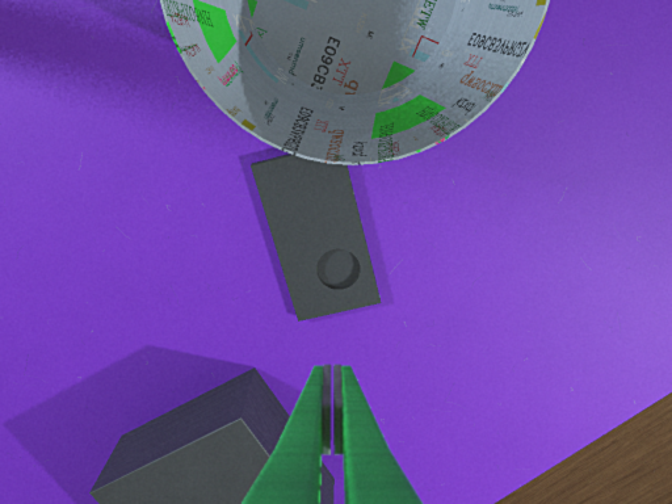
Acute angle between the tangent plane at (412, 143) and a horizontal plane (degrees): 84
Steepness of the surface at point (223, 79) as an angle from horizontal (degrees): 80
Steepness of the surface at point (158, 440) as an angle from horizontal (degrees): 90
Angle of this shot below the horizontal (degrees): 70
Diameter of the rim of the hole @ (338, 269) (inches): 1.5
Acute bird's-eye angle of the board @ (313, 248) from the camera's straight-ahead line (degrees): 16
